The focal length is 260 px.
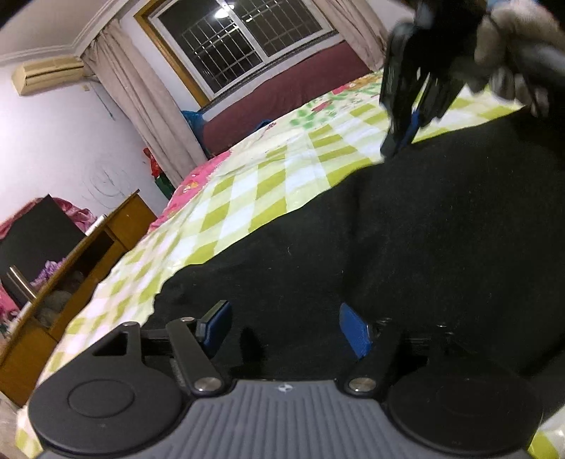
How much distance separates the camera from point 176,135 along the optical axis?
7.008ft

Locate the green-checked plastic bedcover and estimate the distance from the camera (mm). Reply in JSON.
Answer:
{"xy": [247, 186], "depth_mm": 451}

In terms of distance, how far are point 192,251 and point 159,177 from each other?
7.591ft

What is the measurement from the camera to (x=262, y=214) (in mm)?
328

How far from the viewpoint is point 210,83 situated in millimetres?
2207

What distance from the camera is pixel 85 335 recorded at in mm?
414

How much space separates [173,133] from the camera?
2.13 meters

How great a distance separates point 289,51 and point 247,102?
0.62m

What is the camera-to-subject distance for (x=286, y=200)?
1.045 ft

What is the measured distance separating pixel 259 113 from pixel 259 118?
48mm

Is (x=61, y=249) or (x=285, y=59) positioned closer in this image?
(x=61, y=249)

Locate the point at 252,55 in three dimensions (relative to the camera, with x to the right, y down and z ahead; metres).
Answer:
(-0.308, -1.809, 2.016)

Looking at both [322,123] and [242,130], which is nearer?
[322,123]

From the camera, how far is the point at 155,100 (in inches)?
78.79

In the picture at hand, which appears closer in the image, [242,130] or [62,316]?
[62,316]

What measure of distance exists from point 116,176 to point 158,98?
83.6cm

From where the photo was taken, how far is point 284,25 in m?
1.81

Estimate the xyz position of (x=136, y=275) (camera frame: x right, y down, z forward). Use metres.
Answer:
(-0.315, 0.061, 0.497)

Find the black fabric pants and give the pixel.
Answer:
[405, 240]
